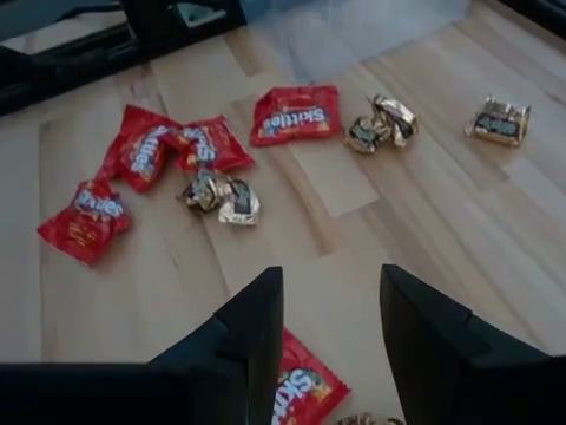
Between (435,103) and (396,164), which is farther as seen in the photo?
(435,103)

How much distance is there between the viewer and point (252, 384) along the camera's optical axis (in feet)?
0.212

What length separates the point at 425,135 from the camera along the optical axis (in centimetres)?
33.1

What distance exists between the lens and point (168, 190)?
1.113 ft

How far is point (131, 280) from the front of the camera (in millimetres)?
293

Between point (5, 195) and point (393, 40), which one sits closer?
point (5, 195)

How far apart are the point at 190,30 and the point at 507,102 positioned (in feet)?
1.160

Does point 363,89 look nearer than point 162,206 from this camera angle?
No

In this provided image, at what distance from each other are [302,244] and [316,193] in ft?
0.160

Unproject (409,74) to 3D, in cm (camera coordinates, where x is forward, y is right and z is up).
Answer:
(37.7, 12.6, 13.6)

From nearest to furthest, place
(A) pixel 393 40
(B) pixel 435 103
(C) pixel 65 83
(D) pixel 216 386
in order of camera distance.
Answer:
(D) pixel 216 386 → (B) pixel 435 103 → (A) pixel 393 40 → (C) pixel 65 83

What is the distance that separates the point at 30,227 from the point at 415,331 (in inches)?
14.32

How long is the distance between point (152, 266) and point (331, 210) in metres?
0.146

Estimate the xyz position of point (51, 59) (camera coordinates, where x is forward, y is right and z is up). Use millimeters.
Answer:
(440, -267, 176)

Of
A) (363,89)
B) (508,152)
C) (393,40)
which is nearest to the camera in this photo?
(508,152)

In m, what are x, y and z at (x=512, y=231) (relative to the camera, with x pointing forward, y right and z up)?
(0.268, 0.162, -0.014)

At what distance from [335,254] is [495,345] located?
0.719 ft

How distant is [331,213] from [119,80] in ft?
1.026

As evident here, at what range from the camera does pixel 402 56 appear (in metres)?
0.395

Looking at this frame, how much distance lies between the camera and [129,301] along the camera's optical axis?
283 mm

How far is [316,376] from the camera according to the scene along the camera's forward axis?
23.2 centimetres

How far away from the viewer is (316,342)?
24.6 centimetres

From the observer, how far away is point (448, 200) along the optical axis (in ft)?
0.953
